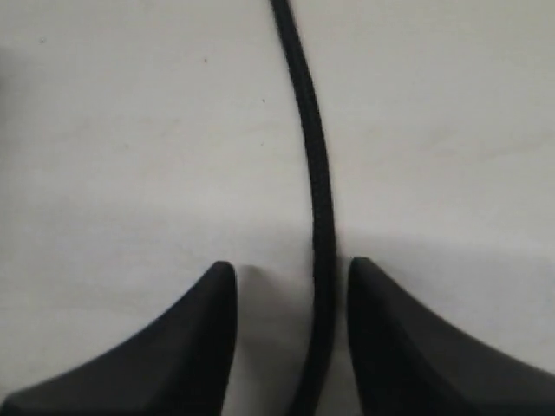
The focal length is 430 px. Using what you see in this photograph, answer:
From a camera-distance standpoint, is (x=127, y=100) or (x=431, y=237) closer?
(x=431, y=237)

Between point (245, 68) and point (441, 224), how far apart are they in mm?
81

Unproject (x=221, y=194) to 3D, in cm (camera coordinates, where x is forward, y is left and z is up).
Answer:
(13.9, 1.8, -0.1)

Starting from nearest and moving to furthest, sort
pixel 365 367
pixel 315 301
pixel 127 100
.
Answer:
1. pixel 365 367
2. pixel 315 301
3. pixel 127 100

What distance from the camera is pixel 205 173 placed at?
14.1cm

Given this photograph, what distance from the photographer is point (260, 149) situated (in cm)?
14.0

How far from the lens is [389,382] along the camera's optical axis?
0.082 meters

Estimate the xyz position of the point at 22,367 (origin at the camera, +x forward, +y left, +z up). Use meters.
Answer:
(0.137, 0.081, -0.056)

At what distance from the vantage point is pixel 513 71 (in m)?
0.131

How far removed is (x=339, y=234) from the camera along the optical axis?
129 mm

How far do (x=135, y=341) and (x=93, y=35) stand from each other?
0.420 ft

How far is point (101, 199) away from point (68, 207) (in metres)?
0.012

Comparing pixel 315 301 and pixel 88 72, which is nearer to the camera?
pixel 315 301

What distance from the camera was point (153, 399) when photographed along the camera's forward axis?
5.3 centimetres

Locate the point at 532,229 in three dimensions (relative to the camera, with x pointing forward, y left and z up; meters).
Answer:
(0.121, -0.072, -0.011)

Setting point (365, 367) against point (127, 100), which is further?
point (127, 100)

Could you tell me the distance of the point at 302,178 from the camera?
13.5 centimetres

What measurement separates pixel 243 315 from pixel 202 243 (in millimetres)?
26

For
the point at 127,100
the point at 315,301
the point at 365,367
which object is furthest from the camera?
the point at 127,100

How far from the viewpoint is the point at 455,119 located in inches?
5.15

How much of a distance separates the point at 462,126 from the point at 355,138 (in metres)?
0.032

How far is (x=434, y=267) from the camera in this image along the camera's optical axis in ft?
0.403
